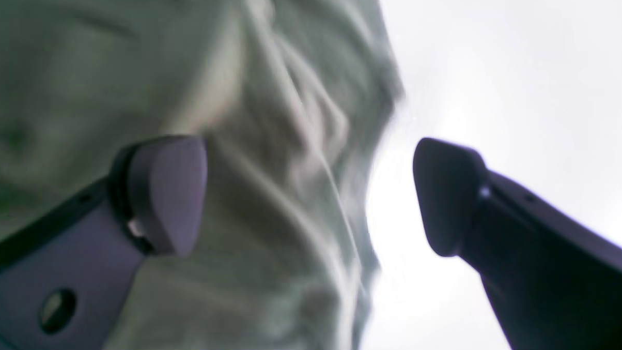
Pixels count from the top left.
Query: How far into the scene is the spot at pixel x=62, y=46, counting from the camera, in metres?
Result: 0.142 metres.
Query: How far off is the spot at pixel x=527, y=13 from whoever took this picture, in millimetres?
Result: 236 millimetres.
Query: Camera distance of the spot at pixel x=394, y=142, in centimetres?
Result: 22.0 centimetres.
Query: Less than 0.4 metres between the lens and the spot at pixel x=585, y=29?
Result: Yes.
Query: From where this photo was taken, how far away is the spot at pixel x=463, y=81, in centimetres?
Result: 22.9 centimetres.
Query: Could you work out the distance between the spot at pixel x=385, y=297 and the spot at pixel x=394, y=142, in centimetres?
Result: 12.4 centimetres.
